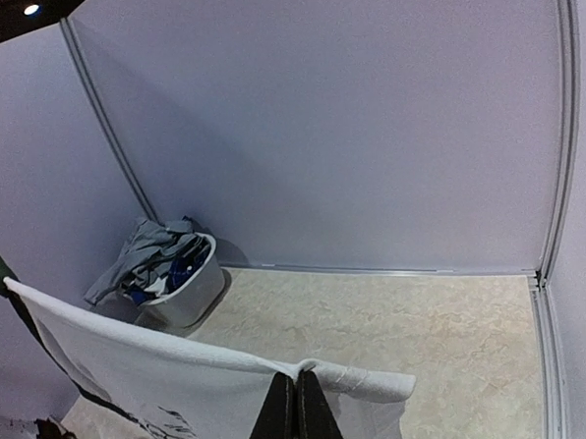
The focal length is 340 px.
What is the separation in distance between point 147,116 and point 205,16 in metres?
0.352

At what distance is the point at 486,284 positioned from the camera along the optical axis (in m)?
0.710

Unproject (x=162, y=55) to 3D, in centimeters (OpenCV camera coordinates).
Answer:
(-32.1, -40.3, 71.5)

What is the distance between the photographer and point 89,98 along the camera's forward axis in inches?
33.87

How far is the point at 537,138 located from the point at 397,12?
36.3cm

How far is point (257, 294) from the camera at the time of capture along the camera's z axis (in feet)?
3.061

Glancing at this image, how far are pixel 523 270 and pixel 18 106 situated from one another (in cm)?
137.6

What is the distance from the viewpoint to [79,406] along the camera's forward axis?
71.2 centimetres

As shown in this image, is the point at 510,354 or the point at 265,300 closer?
the point at 510,354

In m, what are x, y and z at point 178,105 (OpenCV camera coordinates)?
(-0.294, -0.291, 0.793)

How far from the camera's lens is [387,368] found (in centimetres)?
62.7

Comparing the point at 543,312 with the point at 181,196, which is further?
the point at 181,196

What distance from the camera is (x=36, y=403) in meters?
0.652

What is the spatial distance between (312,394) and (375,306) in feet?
2.440

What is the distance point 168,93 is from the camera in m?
0.781

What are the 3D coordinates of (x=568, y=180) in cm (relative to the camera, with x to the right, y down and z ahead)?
(55.8, -7.6, 51.6)

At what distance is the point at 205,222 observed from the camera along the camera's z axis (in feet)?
3.381

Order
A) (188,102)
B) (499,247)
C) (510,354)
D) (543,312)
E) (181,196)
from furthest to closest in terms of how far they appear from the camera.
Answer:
(181,196), (188,102), (499,247), (543,312), (510,354)

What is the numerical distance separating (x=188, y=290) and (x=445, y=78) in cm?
77.0

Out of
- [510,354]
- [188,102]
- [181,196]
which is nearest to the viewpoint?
[510,354]

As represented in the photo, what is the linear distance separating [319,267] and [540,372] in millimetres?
641

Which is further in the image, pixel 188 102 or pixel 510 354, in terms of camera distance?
pixel 188 102

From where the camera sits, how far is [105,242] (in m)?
0.945
